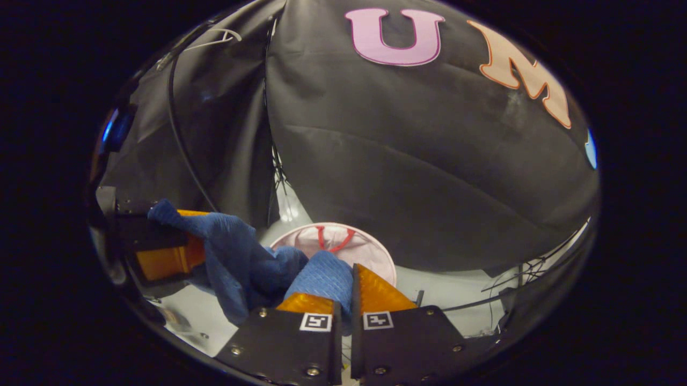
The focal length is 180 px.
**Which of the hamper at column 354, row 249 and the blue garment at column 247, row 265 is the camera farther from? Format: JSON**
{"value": "hamper"}

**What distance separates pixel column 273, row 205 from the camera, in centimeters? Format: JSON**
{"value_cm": 90.5}

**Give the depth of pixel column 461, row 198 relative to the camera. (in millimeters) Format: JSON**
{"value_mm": 460}

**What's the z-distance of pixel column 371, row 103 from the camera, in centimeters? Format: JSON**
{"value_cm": 43.6}

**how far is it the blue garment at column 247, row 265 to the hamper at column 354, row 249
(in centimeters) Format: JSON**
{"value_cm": 43.2}

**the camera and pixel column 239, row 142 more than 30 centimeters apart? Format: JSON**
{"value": true}

